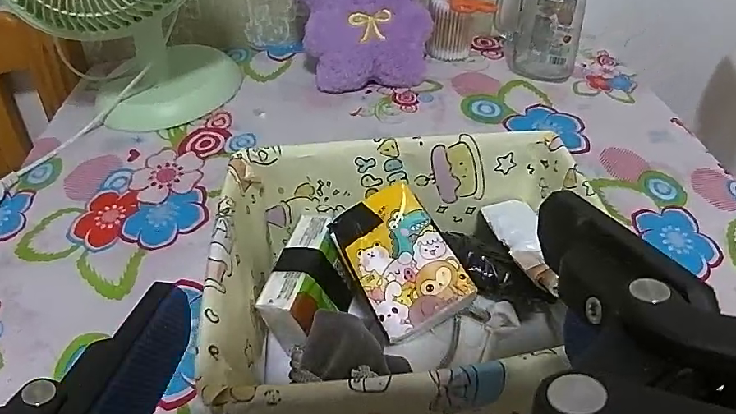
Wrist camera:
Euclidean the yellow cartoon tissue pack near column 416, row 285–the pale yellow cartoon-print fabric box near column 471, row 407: 3.1 in
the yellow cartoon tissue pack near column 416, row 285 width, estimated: 1.9 in
